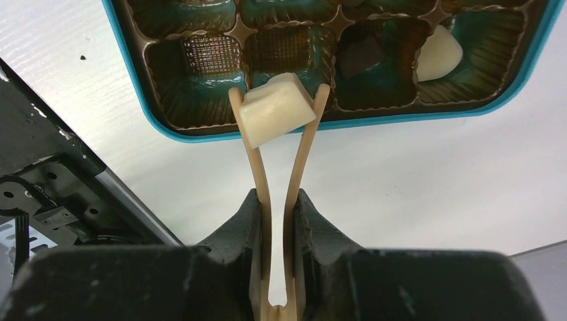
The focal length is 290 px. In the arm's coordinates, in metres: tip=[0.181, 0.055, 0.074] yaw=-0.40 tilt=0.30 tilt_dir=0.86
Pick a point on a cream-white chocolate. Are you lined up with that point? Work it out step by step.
Cream-white chocolate: pixel (277, 110)
Where the gripper would land: (270, 129)
Gap right in the image: about -0.002 m
Gap up in the image: about 0.056 m
Image right, in the arm's axes = (cos(yaw), sin(yaw)) = (cos(-0.40), sin(-0.40)) = (0.921, -0.389)
Image up, in the arm's axes = (-sin(yaw), cos(yaw)) = (0.389, 0.921)
Move = gap right * image right + gap up * image up = -0.002 * (0.921, -0.389) + 0.056 * (0.389, 0.921) = (0.020, 0.052) m
Target = tip + move = (0.181, 0.055) + (0.020, 0.052) = (0.201, 0.107) m
Distance to move = sqrt(0.020^2 + 0.052^2) = 0.056 m
Lined up (within 0.02 m)? 0.056 >= 0.02, so no
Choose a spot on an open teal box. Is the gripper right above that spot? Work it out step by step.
Open teal box: pixel (134, 73)
Where the gripper would land: (270, 129)
Gap right in the image: about -0.059 m
Gap up in the image: about 0.061 m
Image right, in the arm's axes = (cos(yaw), sin(yaw)) = (cos(-0.40), sin(-0.40)) = (0.921, -0.389)
Image up, in the arm's axes = (-sin(yaw), cos(yaw)) = (0.389, 0.921)
Move = gap right * image right + gap up * image up = -0.059 * (0.921, -0.389) + 0.061 * (0.389, 0.921) = (-0.031, 0.079) m
Target = tip + move = (0.181, 0.055) + (-0.031, 0.079) = (0.150, 0.134) m
Distance to move = sqrt((-0.031)^2 + 0.079^2) = 0.085 m
Lined up (within 0.02 m)? 0.085 >= 0.02, so no
